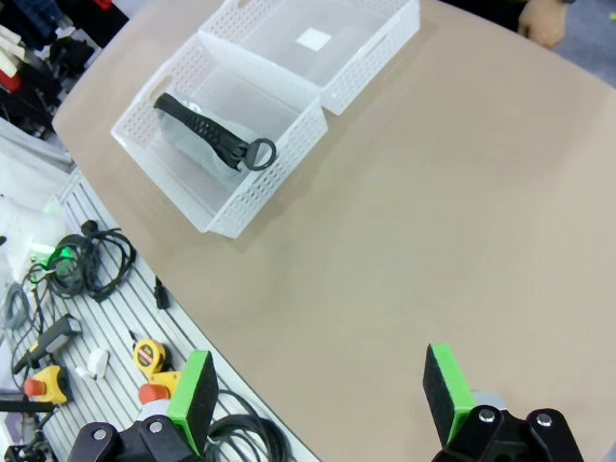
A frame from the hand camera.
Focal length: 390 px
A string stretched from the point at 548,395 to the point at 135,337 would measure 684 mm.
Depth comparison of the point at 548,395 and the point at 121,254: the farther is the point at 121,254.
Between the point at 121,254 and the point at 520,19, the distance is 884 mm.
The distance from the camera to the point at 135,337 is 686 mm.
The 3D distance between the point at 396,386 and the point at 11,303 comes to 1048 mm.
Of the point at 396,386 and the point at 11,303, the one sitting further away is the point at 11,303.
